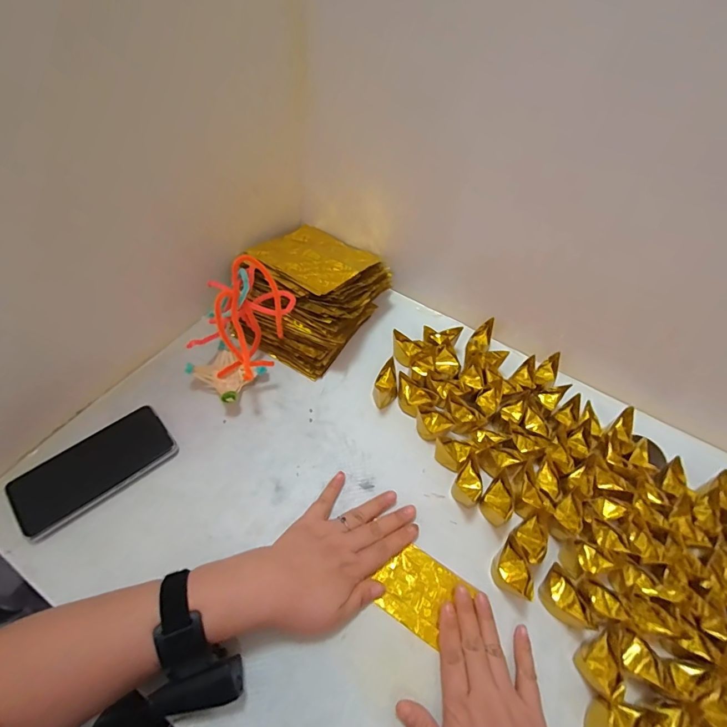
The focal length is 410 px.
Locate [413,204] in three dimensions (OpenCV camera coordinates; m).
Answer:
(0.079, -0.254, 0.661)

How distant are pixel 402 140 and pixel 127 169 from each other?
0.400 meters

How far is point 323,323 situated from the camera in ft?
1.739

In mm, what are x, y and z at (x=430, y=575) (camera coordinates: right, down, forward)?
(70, 222, 433)

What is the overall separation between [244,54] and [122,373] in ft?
1.307

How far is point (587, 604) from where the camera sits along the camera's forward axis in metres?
0.399

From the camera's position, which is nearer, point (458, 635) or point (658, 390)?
point (458, 635)

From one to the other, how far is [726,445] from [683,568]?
237 mm

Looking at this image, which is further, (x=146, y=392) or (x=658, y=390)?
(x=658, y=390)

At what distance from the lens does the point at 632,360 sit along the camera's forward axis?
64.0 centimetres

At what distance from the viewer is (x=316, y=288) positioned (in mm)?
548

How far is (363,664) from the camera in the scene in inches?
15.08

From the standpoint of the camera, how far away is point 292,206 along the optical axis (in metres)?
0.618

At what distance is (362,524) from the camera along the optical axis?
1.441 feet

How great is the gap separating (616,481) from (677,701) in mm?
198

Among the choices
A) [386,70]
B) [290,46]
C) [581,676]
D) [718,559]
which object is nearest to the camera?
[581,676]

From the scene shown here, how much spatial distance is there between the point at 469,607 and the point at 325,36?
25.70 inches

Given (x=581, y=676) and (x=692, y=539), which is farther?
(x=692, y=539)

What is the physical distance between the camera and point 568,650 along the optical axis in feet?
1.301

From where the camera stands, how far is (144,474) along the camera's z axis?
46.7 centimetres

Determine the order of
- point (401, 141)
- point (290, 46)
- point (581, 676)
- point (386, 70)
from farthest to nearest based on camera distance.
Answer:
point (401, 141) > point (386, 70) > point (290, 46) > point (581, 676)

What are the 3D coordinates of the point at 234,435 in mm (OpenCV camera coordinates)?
(-158, 88, 506)

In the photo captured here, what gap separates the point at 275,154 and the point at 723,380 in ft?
2.215
